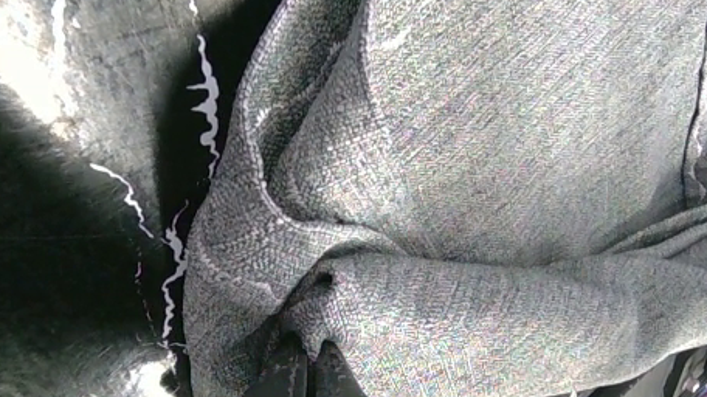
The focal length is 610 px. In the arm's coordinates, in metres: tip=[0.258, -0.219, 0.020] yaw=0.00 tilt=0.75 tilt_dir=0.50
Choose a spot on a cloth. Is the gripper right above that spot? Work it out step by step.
Cloth: pixel (473, 186)
Going straight down, the gripper lands at: (292, 334)
Error right in the picture ≈ 0.064 m
Error up in the picture ≈ 0.026 m
Picture right, in the arm's axes = (cos(yaw), sin(yaw)) = (cos(0.00), sin(0.00)) = (1.000, 0.000)
Picture up, in the arm's axes = (-sin(yaw), cos(yaw)) = (0.000, 1.000)
Move = error right · picture right + error up · picture up = 0.064 · (1.000, 0.000) + 0.026 · (0.000, 1.000) = (0.064, 0.026) m
New position = tip + move = (0.258, -0.219) + (0.064, 0.026) = (0.322, -0.193) m
Distance to move = √(0.064² + 0.026²) = 0.069 m
Lined up (within 0.02 m)? 0.069 ≥ 0.02, so no
